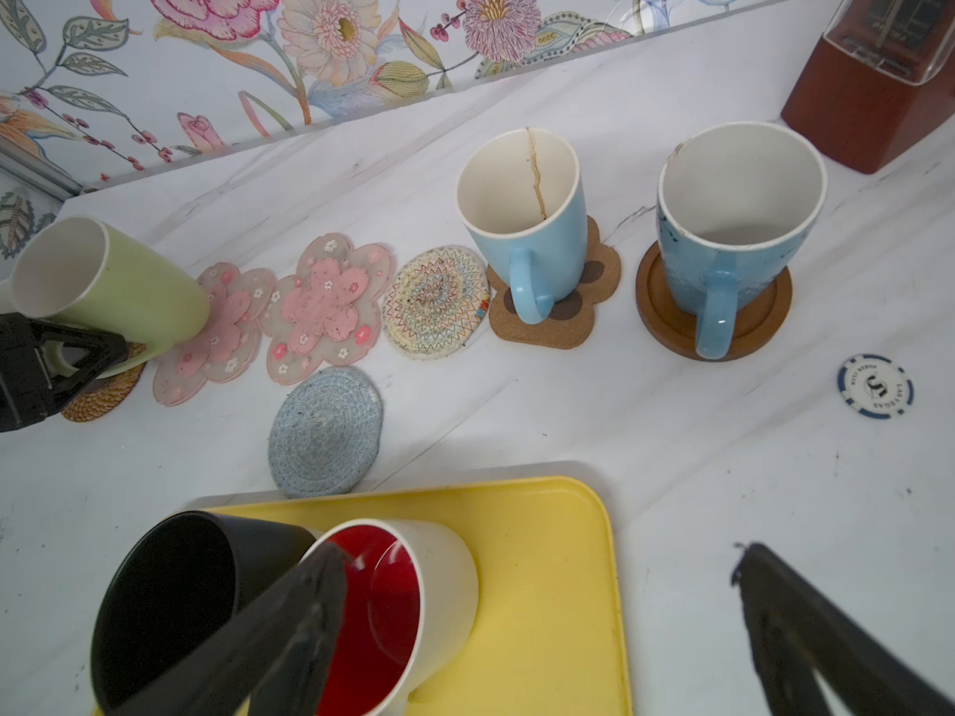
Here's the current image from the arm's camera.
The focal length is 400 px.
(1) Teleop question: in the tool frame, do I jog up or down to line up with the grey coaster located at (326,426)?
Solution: down
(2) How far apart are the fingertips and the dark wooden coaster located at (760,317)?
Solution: 10.1 inches
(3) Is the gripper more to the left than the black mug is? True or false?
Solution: false
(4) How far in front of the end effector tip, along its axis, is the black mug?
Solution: 4.1 inches
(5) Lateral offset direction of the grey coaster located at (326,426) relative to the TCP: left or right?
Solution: left
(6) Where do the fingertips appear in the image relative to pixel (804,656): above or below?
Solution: above
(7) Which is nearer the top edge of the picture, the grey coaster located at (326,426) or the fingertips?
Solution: the grey coaster located at (326,426)
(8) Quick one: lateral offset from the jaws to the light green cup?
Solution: left 13.0 inches
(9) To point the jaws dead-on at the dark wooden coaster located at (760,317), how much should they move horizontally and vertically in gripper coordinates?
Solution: right 6.4 inches, down 1.1 inches
